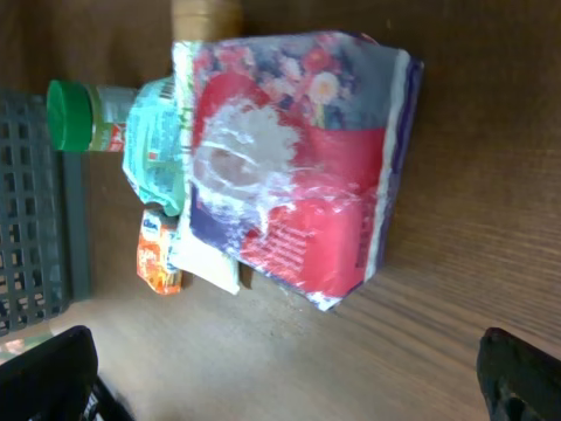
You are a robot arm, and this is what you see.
(1) Vertical misalignment, gripper frame, to the green screw lid located at (69, 107): how much and which way in cm? Tell me briefly.
Solution: Moving 1.3cm up aligns it.
(2) How far to the left or right of where the gripper is pointing is the green screw lid located at (69, 107) in cm? Tell me briefly.
Solution: It comes to 19.7cm left.
(3) How much further along its pointing direction must the tool tip go to reach the level of the green screw lid located at (69, 107) in cm? Tell me briefly.
Solution: Looks like 27.9cm.
